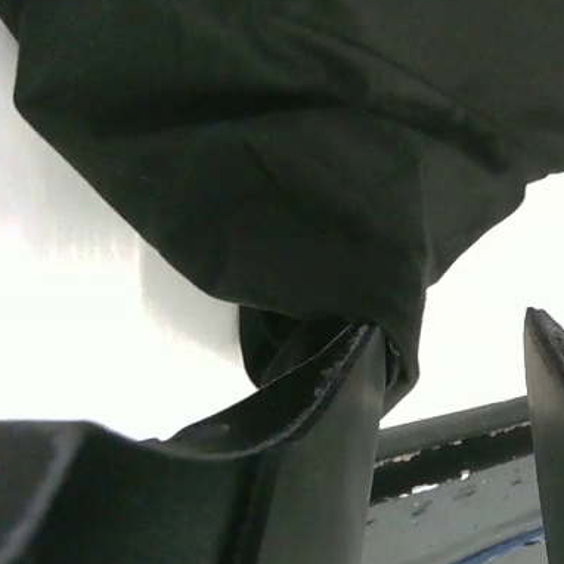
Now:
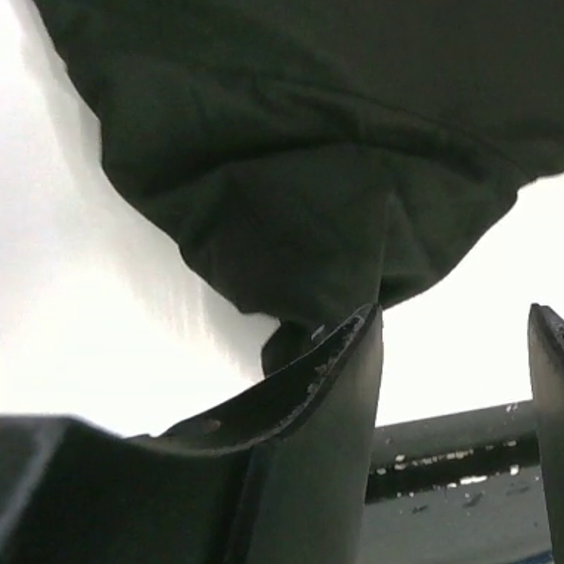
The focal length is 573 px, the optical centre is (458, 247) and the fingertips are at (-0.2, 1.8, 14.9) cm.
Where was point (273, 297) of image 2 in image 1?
[257, 285]
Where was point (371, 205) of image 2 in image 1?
[383, 194]
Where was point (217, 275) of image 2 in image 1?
[180, 248]
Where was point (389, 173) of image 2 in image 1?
[401, 152]
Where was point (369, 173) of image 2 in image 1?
[379, 149]
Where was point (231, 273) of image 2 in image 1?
[200, 249]
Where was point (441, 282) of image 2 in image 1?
[438, 281]
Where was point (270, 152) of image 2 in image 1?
[261, 109]
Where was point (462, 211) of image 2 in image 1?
[469, 204]
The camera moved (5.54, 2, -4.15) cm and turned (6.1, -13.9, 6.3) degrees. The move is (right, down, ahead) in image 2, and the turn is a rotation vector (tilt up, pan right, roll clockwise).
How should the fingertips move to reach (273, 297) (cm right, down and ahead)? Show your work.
Same point in image 1: (257, 285)
Lens distortion: small
With the camera's turn undone = (257, 285) rotated by (-6.1, 13.9, -6.3) degrees = (410, 357)
Shift in x = 410 - 273 = 137 px
Pixels from centre = 410 - 458 = -48 px
Depth = (focal length * move right - pixels from centre * move ahead) / shift = (573 * 5.54 - (-48) * (-4.15)) / 137 = (3174.42 - 199.2) / 137 = 2975.22 / 137 = 21.7 cm
Right of the camera = (x - centre x) * depth / focal length = (273 - 458) * 21.7 / 573 = -7.0 cm
Down from the camera = (y - centre y) * depth / focal length = (297 - 247) * 21.7 / 573 = 1.9 cm
From the fingertips = (right, down, depth) - fingertips = (-7.0, 1.9, 21.7) - (-0.2, 1.8, 14.9) = (-6.8, 0.1, 6.8) cm
Between the fingers? no
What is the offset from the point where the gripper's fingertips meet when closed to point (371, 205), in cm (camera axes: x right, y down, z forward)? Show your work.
Same point in image 1: (383, 194)
Lens distortion: small
With the camera's turn undone = (383, 194) rotated by (-6.1, 13.9, -6.3) degrees = (521, 256)
Shift in x = 521 - 371 = 150 px
Pixels from centre = 521 - 458 = 63 px
Depth = (focal length * move right - pixels from centre * move ahead) / shift = (573 * 5.54 - 63 * (-4.15)) / 150 = (3174.42 - (-261.45)) / 150 = 3435.87 / 150 = 22.9 cm
Right of the camera = (x - centre x) * depth / focal length = (371 - 458) * 22.9 / 573 = -3.5 cm
Down from the camera = (y - centre y) * depth / focal length = (205 - 247) * 22.9 / 573 = -1.7 cm
From the fingertips = (right, down, depth) - fingertips = (-3.5, -1.7, 22.9) - (-0.2, 1.8, 14.9) = (-3.3, -3.5, 8.0) cm
Between the fingers? no
